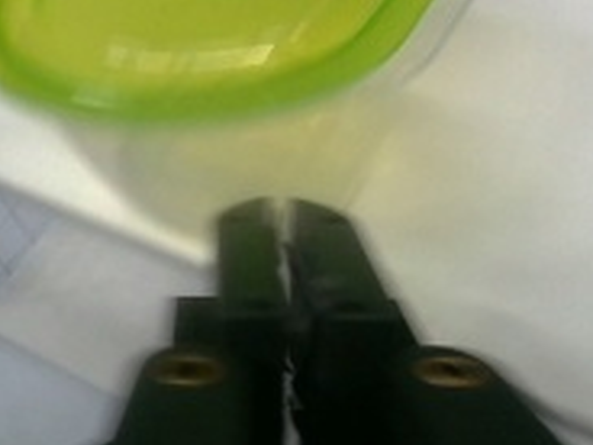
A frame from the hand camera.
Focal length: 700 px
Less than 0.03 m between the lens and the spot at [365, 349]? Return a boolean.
False

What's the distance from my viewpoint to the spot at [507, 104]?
About 0.200 m

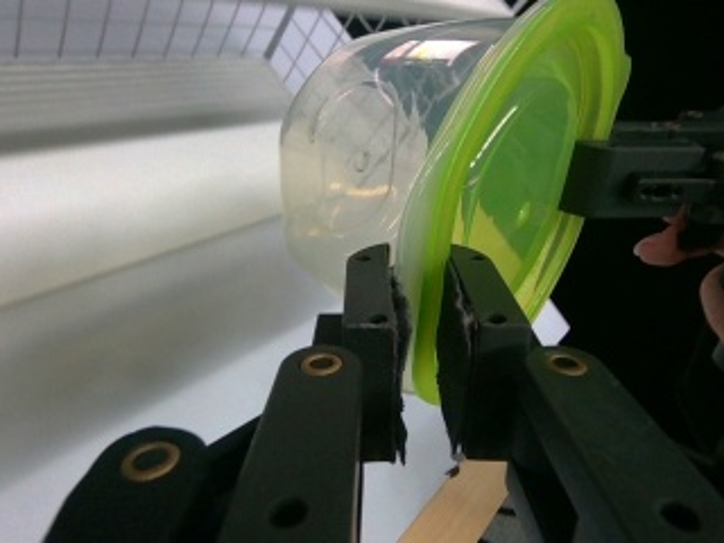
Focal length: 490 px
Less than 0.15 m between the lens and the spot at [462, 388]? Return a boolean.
True

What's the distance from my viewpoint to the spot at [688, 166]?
About 0.150 m

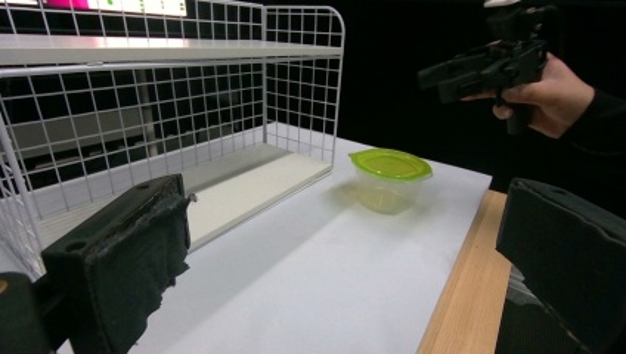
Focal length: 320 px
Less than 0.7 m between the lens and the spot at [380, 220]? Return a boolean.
True

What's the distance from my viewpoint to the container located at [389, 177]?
About 0.394 m

